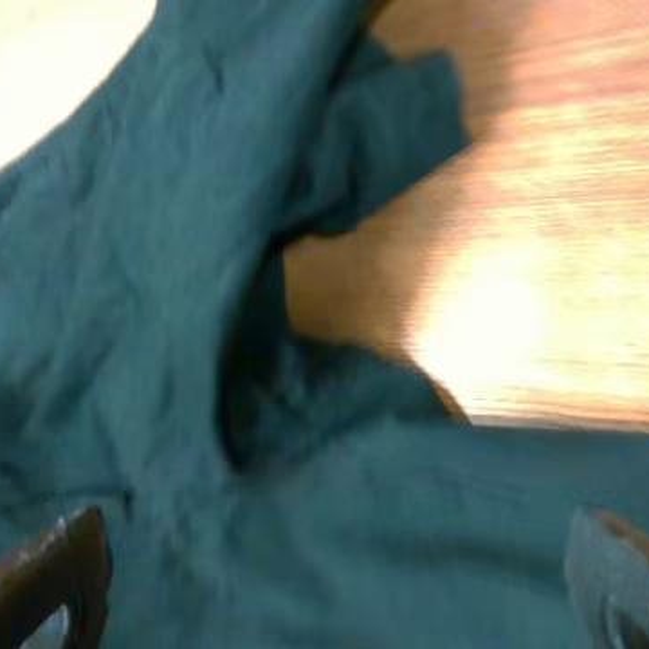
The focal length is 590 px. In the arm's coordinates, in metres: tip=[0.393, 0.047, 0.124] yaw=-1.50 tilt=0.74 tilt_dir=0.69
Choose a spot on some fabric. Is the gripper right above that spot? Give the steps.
Fabric: at (330, 520)
Where the gripper would land: (527, 471)
Error right in the image ≈ -0.084 m
Error up in the image ≈ -0.025 m
Image right, in the arm's axes = (cos(yaw), sin(yaw)) = (cos(-1.50), sin(-1.50)) = (0.071, -0.997)
Image up, in the arm's axes = (-sin(yaw), cos(yaw)) = (0.997, 0.071)
Move = error right × image right + error up × image up = -0.084 × (0.071, -0.997) + (-0.025) × (0.997, 0.071) = (-0.031, 0.082) m
New position = tip + move = (0.393, 0.047) + (-0.031, 0.082) = (0.362, 0.129) m
Distance to move = √((-0.031)² + 0.082²) = 0.088 m
Lined up (within 0.02 m)? 0.088 ≥ 0.02, so no
